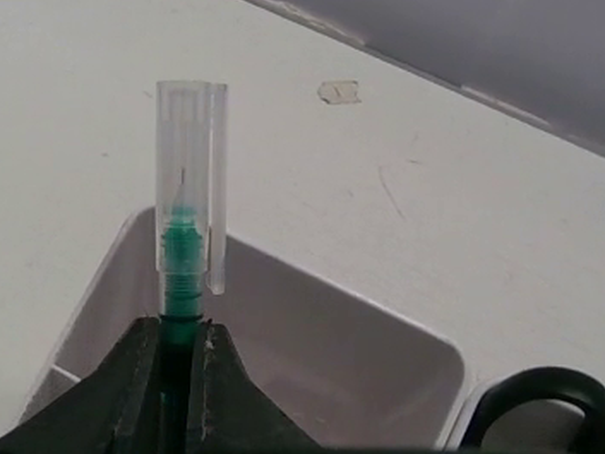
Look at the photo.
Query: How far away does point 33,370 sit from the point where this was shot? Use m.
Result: 0.276m.
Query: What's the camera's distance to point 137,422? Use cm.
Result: 8.7cm.
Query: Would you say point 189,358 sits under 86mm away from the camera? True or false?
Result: False.
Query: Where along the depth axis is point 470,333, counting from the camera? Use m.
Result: 0.347m.
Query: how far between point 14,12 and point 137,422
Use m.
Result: 0.411m.
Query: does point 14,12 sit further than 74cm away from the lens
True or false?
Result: False.
